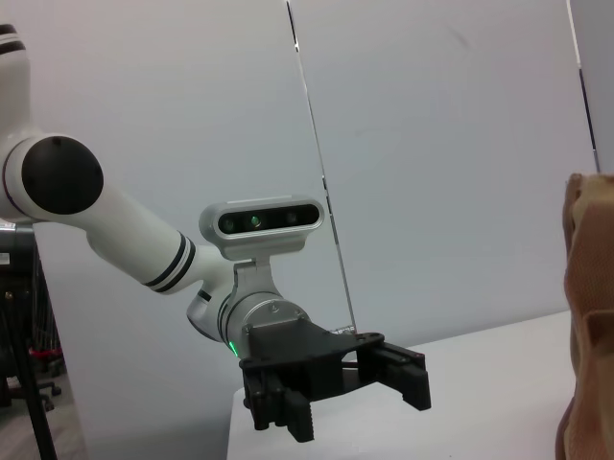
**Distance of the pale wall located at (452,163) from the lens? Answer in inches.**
Close to 34.2 inches.

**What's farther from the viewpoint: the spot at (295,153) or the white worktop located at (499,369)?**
The farther one is the spot at (295,153).

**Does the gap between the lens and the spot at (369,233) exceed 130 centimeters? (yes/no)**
No

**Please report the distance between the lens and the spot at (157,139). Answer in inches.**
Depth: 32.9 inches.

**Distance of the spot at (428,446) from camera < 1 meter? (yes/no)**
Yes

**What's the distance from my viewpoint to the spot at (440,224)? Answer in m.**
0.878 meters.

